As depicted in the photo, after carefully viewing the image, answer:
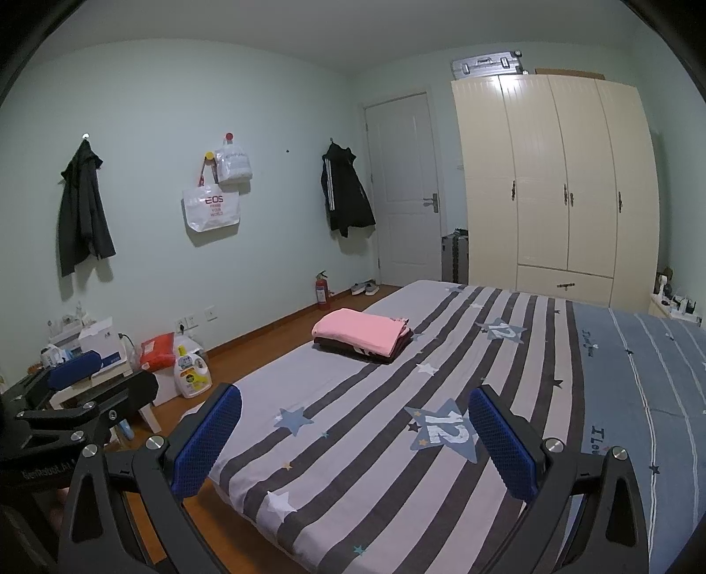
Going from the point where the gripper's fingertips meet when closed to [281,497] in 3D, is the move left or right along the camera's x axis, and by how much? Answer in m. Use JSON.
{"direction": "left", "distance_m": 0.118}

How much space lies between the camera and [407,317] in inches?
43.63

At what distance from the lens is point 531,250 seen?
1650 millimetres

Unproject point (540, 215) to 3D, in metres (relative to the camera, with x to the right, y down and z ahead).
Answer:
(1.347, -0.620, 1.523)

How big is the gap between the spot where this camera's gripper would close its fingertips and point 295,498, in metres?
0.36

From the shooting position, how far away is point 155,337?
1.40 metres

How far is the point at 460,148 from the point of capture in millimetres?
2193

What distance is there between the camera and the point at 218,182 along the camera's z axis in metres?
1.65

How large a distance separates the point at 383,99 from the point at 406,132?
54.6cm

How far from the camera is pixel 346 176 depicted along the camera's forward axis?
2590mm

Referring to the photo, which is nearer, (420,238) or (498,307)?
(498,307)

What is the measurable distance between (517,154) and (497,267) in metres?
0.90

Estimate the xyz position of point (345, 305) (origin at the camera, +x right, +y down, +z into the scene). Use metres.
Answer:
(-0.085, 0.044, 2.780)

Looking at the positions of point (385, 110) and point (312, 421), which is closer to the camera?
point (312, 421)

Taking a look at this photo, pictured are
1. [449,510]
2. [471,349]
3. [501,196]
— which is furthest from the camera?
[501,196]

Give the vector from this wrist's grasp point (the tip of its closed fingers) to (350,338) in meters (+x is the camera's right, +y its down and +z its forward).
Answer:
(-0.012, 0.079, 0.698)

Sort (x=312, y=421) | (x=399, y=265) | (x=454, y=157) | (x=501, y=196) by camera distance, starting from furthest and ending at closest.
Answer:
(x=399, y=265) > (x=454, y=157) > (x=501, y=196) > (x=312, y=421)

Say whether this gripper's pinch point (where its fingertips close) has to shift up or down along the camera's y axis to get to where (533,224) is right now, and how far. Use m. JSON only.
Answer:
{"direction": "up", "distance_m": 0.593}

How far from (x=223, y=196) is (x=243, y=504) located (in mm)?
1920

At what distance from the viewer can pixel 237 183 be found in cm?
177.9

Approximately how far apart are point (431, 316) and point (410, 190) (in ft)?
6.88

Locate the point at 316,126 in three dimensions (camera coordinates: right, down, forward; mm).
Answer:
(-379, -1800, 2327)

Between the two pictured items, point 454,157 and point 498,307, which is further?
point 454,157

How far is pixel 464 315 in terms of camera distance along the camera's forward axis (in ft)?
3.49

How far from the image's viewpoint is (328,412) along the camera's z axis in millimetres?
560

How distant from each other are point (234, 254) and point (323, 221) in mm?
1043

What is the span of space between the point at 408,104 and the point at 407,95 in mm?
129
